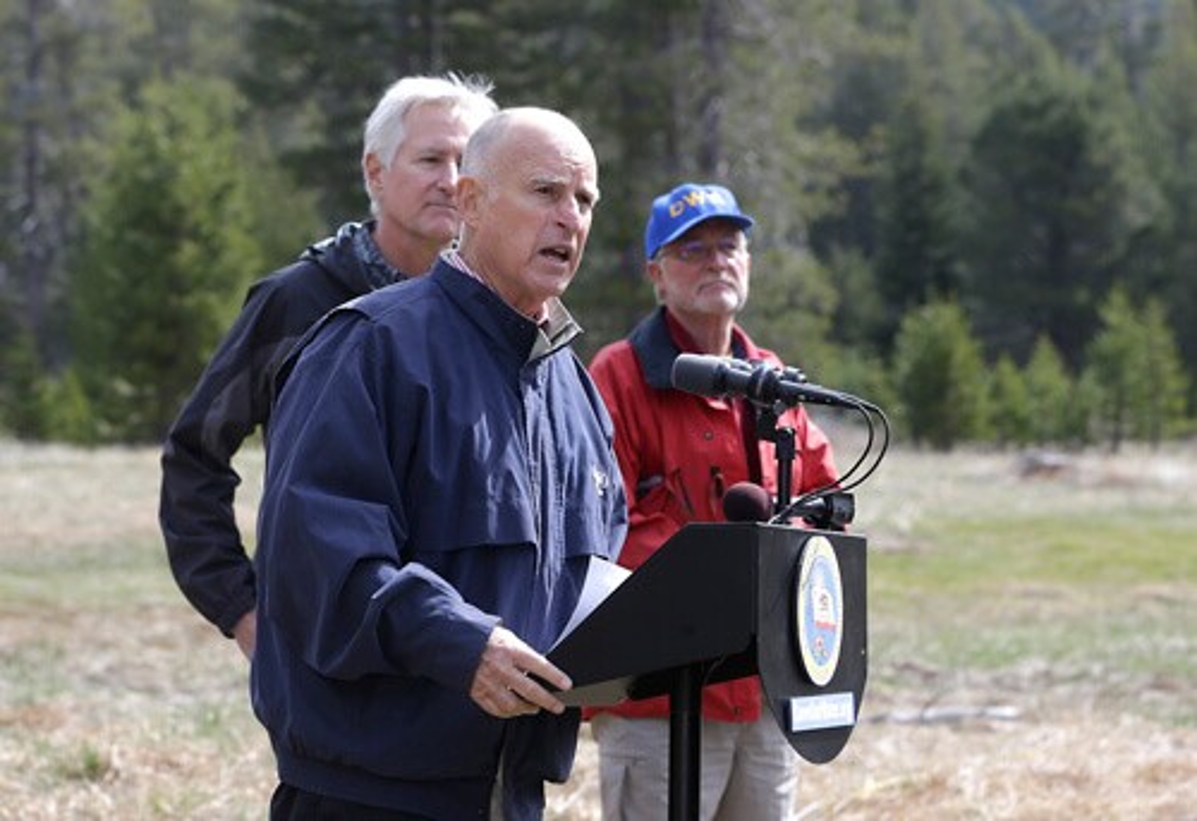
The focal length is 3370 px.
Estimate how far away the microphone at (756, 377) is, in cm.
623.2
